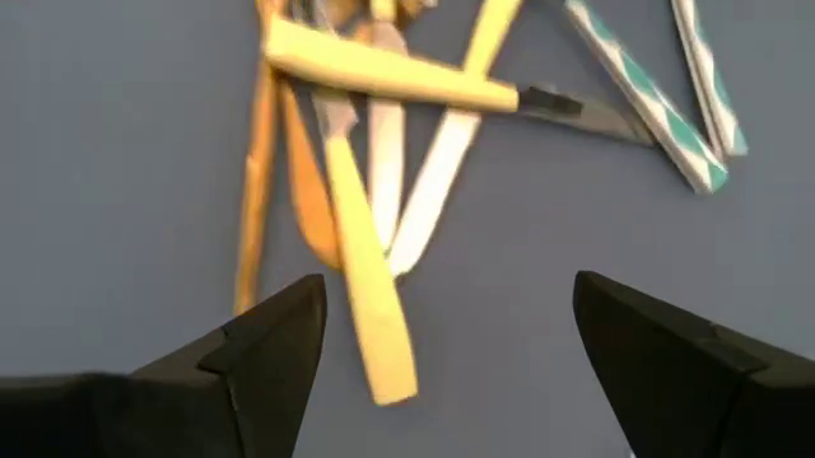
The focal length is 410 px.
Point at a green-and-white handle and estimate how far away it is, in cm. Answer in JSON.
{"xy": [703, 169], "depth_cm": 20.3}
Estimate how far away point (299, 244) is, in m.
0.171
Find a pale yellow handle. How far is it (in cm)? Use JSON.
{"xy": [383, 336], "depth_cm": 16.0}
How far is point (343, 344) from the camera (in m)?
0.169
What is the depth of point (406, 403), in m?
0.170
